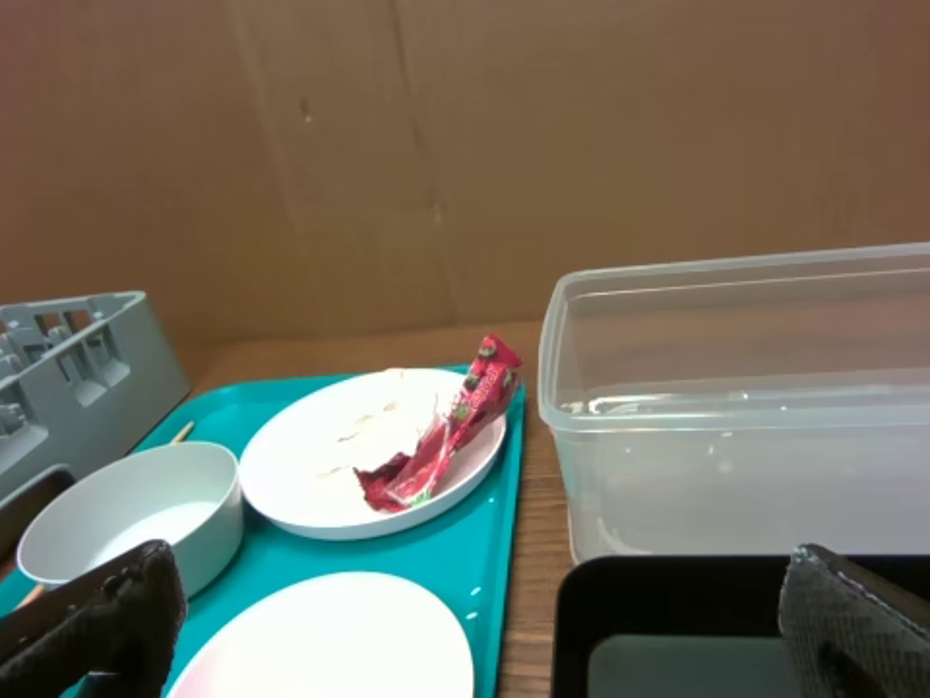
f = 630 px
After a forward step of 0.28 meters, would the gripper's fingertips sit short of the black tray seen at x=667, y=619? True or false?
False.
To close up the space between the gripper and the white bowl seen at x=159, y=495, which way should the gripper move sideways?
Left.
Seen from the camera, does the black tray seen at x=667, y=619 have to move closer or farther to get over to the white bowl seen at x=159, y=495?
Farther.
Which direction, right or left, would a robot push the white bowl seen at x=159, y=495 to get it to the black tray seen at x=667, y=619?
Right.
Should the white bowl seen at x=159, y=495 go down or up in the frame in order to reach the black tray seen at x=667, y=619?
Down.
